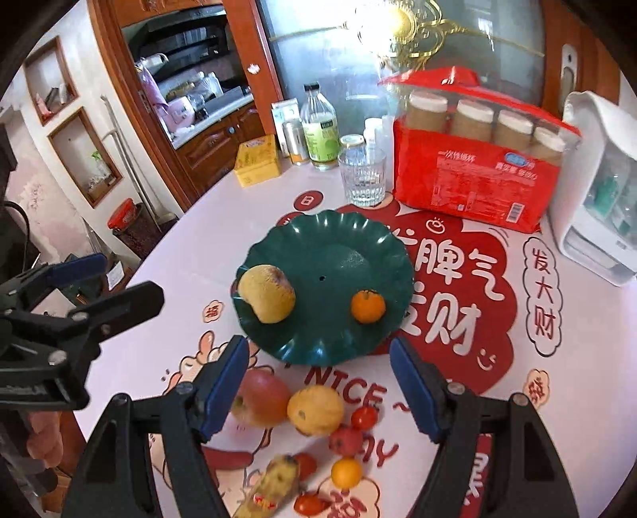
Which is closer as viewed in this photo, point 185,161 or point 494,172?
point 494,172

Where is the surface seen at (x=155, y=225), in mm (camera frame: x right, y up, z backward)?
(-975, 290, -1187)

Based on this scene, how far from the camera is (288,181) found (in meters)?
0.509

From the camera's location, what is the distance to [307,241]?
0.372 m

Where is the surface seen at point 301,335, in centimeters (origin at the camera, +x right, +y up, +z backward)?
(-2.2, -7.4, -28.9)

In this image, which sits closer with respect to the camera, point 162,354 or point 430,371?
point 430,371

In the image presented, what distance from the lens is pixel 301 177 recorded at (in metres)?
0.507

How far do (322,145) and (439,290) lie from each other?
1.195 ft

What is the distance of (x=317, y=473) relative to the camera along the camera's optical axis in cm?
19.6

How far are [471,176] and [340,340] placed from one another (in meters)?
0.295

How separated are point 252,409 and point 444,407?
0.622 feet

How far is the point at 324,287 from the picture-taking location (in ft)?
1.060

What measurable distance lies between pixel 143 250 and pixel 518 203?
1.583 meters

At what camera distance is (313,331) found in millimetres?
289

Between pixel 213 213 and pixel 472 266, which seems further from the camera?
pixel 213 213

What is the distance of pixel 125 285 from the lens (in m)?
1.056

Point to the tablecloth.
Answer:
(557,399)

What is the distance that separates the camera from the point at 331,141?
1.486 feet
